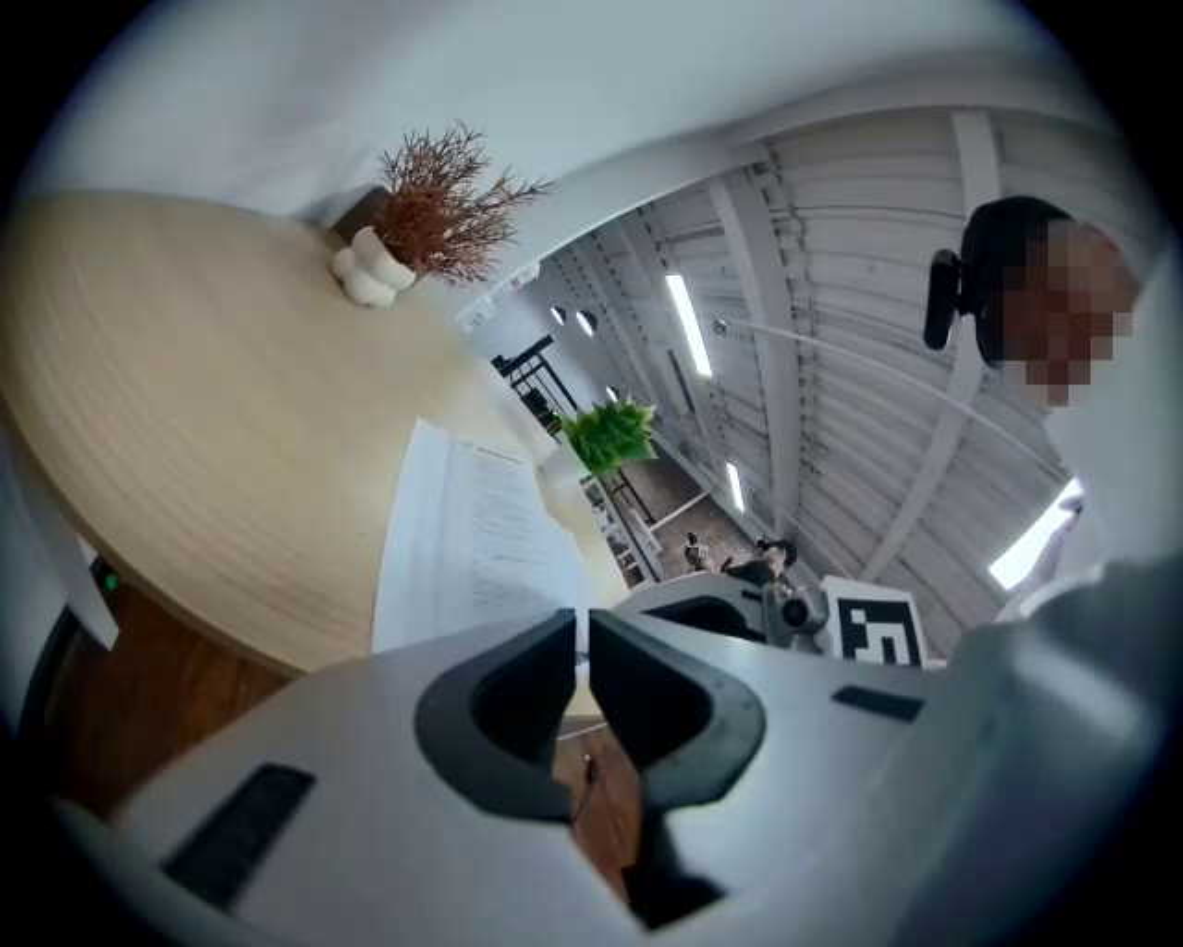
width of the green leafy plant @ (610, 435) in scene	17.9 cm
the green leafy plant @ (610, 435) range from camera	62.5 cm
